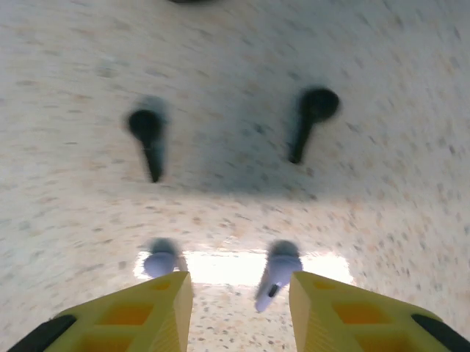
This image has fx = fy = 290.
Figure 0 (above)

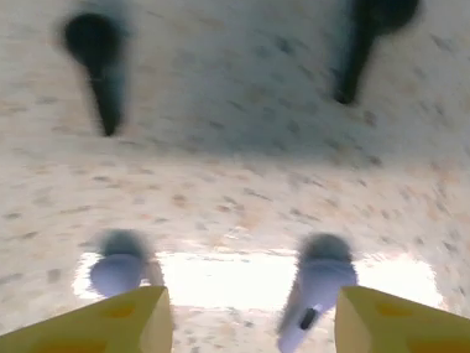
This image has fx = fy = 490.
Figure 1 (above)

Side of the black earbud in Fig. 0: left.
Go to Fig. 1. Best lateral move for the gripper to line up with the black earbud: left.
